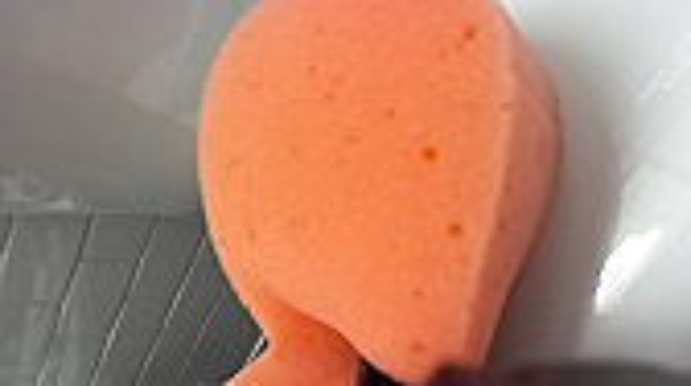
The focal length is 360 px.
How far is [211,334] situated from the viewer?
687 millimetres

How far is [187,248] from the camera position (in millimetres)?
554

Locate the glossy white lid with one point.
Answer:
[623,125]

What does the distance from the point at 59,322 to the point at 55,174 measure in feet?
1.213

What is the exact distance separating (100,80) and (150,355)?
0.558 m

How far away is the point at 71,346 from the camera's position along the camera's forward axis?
541mm

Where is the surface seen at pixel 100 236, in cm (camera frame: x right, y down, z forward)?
(-31.1, 5.3, 47.3)

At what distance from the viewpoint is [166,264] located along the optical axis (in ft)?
1.804

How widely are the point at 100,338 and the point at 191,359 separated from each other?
0.185 m

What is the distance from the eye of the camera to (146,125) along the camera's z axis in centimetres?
27.0

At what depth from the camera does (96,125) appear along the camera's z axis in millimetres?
255

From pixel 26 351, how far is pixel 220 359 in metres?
0.328

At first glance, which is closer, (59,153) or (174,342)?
(59,153)

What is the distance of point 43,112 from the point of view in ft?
0.769

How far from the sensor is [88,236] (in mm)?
464

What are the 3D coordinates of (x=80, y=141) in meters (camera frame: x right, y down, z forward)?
(-0.183, -0.039, 0.256)

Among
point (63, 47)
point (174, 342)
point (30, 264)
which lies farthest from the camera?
point (174, 342)

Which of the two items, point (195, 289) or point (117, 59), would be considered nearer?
point (117, 59)

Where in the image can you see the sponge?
[380, 186]
